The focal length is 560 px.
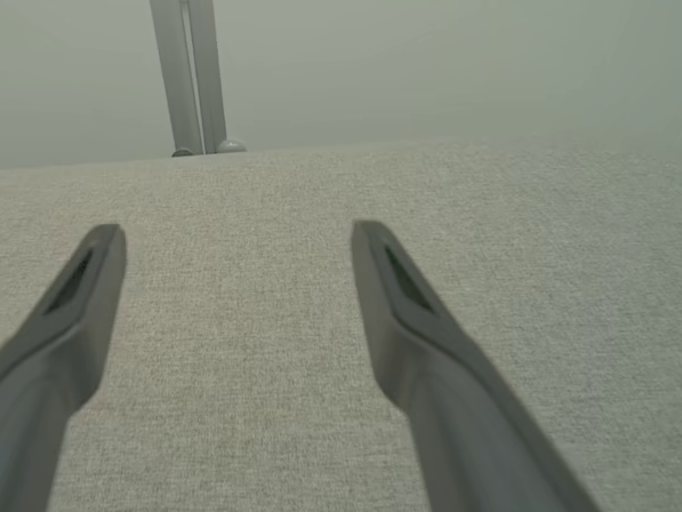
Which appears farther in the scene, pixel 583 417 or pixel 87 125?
pixel 87 125

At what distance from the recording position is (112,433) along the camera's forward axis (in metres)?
0.23

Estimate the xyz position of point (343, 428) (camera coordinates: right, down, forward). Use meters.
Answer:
(0.000, 0.069, 0.240)

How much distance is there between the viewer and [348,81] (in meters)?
0.72

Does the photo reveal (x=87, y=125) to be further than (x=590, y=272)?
Yes

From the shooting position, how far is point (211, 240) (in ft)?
1.09

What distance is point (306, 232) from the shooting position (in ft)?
1.13

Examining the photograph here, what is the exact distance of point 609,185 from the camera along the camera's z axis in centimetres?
41.4

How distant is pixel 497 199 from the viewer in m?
0.39

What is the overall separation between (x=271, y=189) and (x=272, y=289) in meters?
0.11

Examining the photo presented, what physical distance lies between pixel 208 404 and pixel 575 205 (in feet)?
0.88

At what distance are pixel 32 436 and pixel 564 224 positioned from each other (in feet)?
1.15

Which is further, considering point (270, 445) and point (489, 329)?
point (489, 329)

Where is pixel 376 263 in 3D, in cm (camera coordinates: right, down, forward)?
(0.5, 0.1, 9.7)

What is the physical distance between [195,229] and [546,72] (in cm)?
57.2

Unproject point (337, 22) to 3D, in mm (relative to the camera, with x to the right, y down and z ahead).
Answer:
(-2, -284, 675)

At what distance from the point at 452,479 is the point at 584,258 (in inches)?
11.58

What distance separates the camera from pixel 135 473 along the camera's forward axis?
0.706 feet

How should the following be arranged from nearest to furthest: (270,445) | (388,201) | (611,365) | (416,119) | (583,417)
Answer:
(270,445), (583,417), (611,365), (388,201), (416,119)

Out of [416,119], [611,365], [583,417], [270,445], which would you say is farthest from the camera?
[416,119]

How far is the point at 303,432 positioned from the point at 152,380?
2.78 inches

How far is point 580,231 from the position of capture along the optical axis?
36.4cm

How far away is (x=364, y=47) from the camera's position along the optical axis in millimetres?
699
